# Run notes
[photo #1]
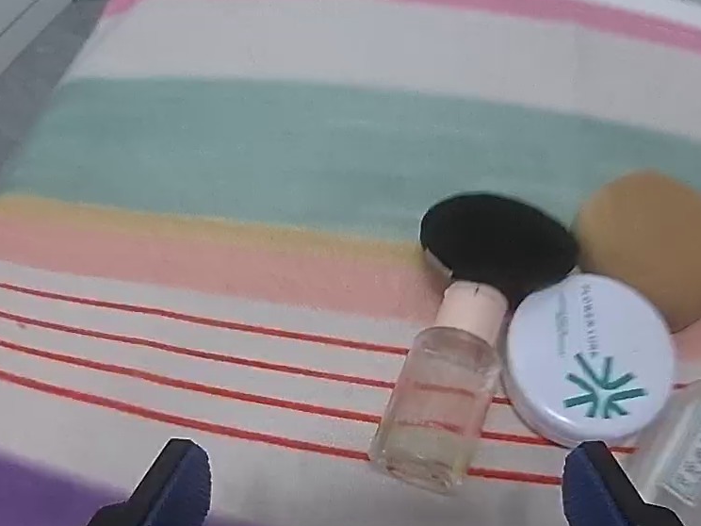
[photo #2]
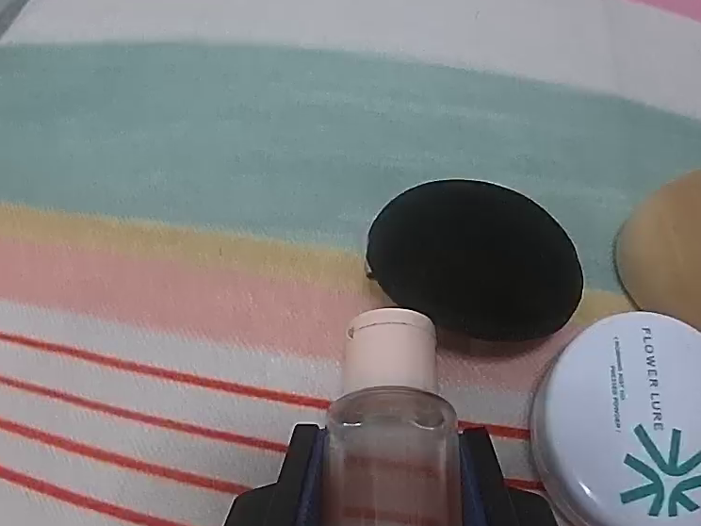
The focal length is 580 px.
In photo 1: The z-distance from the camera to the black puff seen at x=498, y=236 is 8 inches.
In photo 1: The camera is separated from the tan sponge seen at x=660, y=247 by 8 inches.
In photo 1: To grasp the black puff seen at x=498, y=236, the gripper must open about 2 inches.
